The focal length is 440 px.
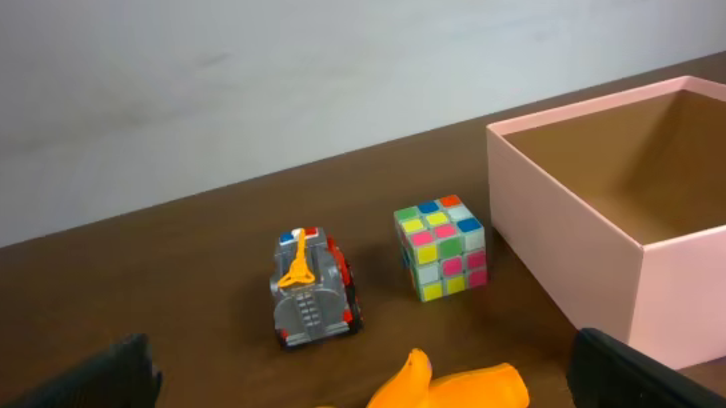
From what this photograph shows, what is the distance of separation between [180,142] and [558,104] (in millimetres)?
541

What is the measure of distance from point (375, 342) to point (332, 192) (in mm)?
250

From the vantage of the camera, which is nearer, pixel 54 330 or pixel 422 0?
pixel 54 330

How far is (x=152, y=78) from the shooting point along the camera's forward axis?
0.543 metres

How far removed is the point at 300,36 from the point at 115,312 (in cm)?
38.4

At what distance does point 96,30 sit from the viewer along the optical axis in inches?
19.95

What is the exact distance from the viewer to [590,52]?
65.0 cm

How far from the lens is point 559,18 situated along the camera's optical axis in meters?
0.615

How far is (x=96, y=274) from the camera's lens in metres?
0.488

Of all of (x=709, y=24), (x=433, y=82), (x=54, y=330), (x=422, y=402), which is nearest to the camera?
(x=422, y=402)

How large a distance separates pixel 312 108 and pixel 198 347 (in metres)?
0.357

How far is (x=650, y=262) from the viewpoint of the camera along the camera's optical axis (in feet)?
0.688

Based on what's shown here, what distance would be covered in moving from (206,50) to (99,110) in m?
0.156

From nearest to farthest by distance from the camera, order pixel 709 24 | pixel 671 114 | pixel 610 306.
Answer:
pixel 610 306, pixel 671 114, pixel 709 24

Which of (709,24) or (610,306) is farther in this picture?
(709,24)

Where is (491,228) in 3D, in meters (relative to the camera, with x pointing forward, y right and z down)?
(0.411, 0.123, 0.024)

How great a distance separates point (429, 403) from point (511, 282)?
0.165m

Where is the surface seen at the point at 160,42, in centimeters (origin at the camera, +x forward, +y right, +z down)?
(52.7, -24.7, -19.8)

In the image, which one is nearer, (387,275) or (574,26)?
(387,275)

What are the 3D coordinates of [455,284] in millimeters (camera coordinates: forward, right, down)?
(345, 74, 64)

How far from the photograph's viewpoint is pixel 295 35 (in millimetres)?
555

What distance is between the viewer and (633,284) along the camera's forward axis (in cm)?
22.0

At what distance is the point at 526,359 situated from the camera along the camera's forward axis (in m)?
0.284
